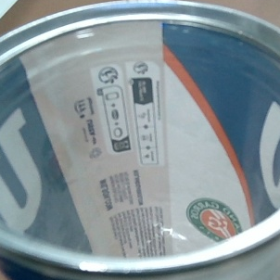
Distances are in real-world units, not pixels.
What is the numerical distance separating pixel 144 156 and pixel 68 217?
41mm

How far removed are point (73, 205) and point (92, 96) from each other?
48 millimetres

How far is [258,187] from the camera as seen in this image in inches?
5.45

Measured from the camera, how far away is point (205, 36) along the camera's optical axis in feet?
0.417

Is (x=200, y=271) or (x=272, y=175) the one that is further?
(x=272, y=175)

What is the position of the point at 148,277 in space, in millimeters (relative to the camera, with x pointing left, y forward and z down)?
(-1, 65, 25)

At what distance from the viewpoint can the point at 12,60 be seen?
124mm

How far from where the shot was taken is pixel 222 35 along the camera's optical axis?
123 millimetres

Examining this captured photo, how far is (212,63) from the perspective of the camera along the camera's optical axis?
0.427 ft

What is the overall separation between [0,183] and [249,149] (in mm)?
89

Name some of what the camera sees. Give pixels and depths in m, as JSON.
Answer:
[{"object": "can", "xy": [139, 195], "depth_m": 0.169}]

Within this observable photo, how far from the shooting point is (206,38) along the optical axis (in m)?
0.127

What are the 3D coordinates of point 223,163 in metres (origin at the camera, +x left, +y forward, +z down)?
(-0.035, 0.148, 0.010)

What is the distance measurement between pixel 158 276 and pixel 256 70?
8.2cm

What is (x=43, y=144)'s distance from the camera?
0.454ft

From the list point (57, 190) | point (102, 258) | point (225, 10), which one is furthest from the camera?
point (57, 190)

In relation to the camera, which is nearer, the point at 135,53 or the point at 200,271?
the point at 200,271

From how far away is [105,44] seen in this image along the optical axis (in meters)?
0.135
